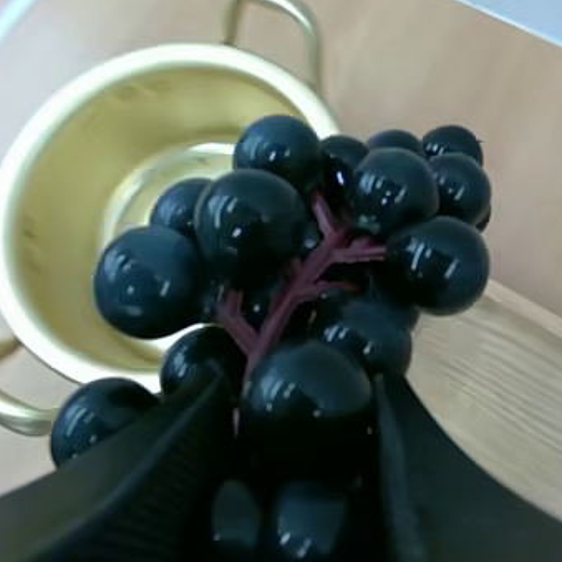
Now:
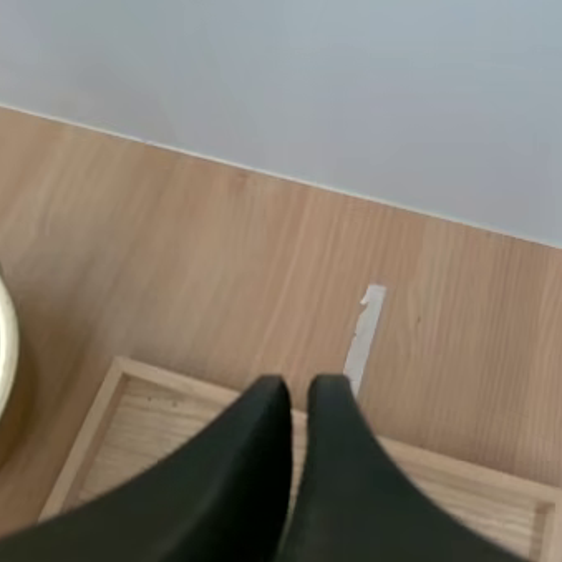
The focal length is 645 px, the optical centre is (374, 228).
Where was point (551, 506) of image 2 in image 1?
out of view
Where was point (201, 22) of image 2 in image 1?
out of view
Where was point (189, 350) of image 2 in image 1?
[502, 258]
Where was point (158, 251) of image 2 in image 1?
[477, 136]
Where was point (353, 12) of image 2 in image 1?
out of view
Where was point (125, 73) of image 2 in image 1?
out of view
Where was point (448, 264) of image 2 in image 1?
out of view
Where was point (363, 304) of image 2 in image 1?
out of view
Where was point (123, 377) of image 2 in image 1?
hidden
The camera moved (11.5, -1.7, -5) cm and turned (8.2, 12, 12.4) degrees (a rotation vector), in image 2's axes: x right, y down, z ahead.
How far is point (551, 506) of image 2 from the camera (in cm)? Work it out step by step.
In image 1: out of view, so can't triangulate
Estimated depth: about 33.6 cm
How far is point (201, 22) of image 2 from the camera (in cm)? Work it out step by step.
In image 1: out of view, so can't triangulate
Estimated depth: about 32.1 cm
